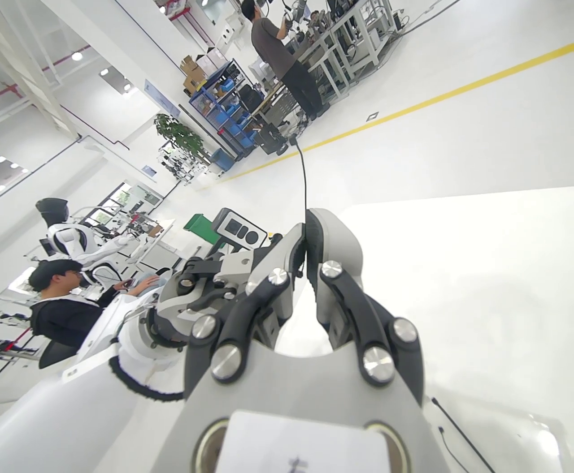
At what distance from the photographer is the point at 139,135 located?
5.51 m

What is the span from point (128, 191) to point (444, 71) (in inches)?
277.27

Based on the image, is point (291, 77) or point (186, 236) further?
point (186, 236)

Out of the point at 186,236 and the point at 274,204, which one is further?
the point at 186,236

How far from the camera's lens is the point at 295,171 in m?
2.71

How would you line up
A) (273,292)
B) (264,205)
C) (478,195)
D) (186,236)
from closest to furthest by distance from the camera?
1. (273,292)
2. (478,195)
3. (264,205)
4. (186,236)

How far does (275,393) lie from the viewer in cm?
5.3

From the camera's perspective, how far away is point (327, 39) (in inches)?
126.94

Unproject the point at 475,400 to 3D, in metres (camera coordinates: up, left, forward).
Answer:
(-0.179, -0.171, 0.199)

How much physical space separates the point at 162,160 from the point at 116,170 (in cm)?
113.5

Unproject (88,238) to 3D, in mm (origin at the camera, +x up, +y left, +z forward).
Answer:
(-165, 2068, 1914)

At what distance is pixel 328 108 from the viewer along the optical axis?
343.9 cm

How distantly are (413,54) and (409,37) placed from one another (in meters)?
0.87

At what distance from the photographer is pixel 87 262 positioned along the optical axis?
1.82 metres

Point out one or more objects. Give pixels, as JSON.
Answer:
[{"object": "thin black zip tie", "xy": [304, 178]}]

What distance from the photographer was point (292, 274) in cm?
9.0

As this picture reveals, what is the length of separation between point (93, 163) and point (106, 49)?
2919 millimetres

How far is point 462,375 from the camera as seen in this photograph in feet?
0.71
